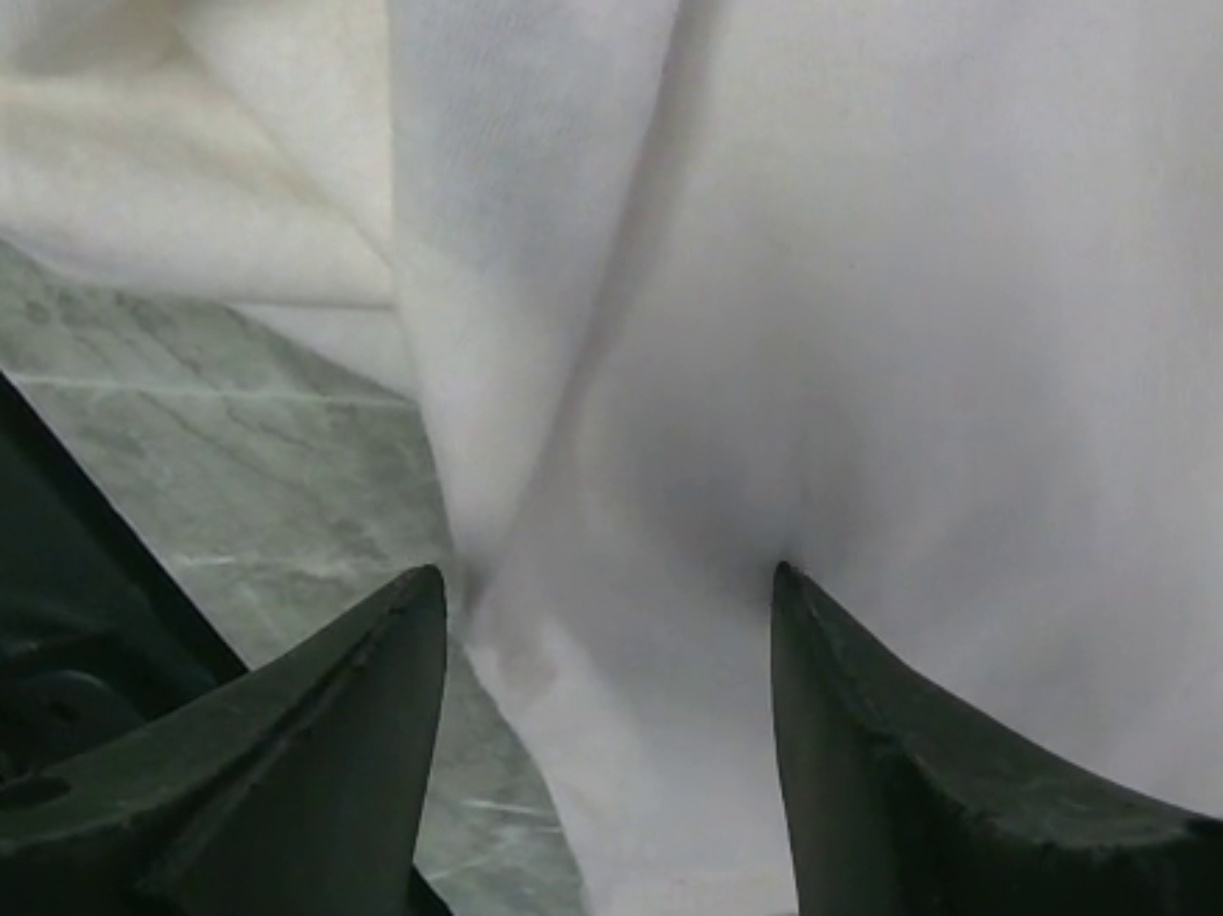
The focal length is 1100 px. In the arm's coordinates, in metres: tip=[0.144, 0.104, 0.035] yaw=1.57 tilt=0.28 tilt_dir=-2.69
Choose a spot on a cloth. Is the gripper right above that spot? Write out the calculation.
Cloth: at (833, 185)
Going straight down, the gripper lands at: (618, 524)
Offset right in the image ≈ 0.026 m
Offset up in the image ≈ 0.054 m
Image right, in the arm's axes = (cos(yaw), sin(yaw)) = (cos(1.57), sin(1.57)) = (0.001, 1.000)
Image up, in the arm's axes = (-sin(yaw), cos(yaw)) = (-1.000, 0.001)
Move = offset right · image right + offset up · image up = 0.026 · (0.001, 1.000) + 0.054 · (-1.000, 0.001) = (-0.054, 0.026) m
New position = tip + move = (0.144, 0.104) + (-0.054, 0.026) = (0.090, 0.130) m
Length of the move = √((-0.054)² + 0.026²) = 0.060 m
Lined up (within 0.02 m)? 0.060 ≥ 0.02, so no
